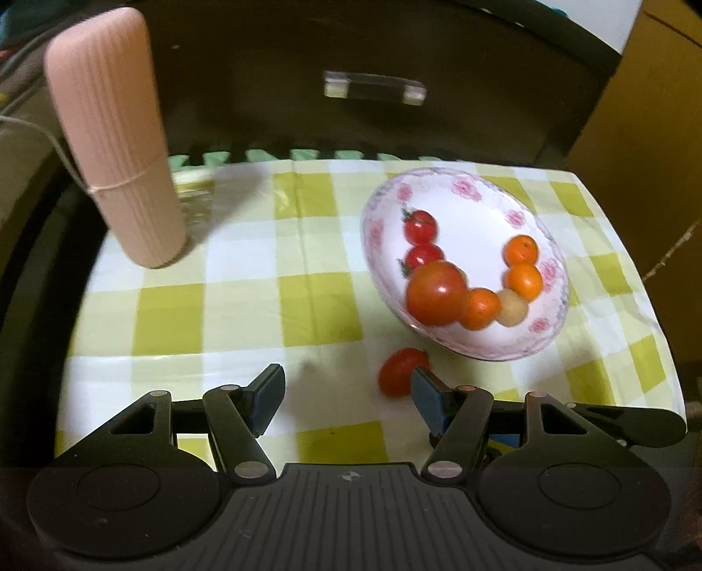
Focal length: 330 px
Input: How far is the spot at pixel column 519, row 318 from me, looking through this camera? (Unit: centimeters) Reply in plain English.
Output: Looking through the camera, the spot at pixel column 519, row 318 is about 22.6 cm away.
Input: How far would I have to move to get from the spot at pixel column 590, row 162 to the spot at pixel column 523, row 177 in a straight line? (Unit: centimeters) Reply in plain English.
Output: The distance of the spot at pixel column 590, row 162 from the spot at pixel column 523, row 177 is about 63.0 cm.
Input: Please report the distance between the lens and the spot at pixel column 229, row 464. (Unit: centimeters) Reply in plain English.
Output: The camera sees the spot at pixel column 229, row 464 at a depth of 6.2 cm.
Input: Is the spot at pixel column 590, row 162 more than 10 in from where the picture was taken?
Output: yes
